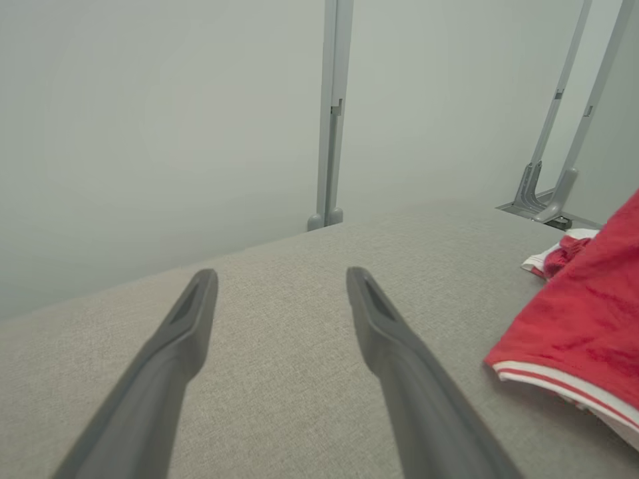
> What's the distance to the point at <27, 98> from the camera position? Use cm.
43.5 cm
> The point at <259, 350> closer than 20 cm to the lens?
No
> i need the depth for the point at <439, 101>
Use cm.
94.7 cm
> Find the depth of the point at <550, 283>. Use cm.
25.5 cm
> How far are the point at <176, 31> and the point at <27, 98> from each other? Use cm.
25.0 cm
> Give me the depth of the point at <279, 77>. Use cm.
65.5 cm
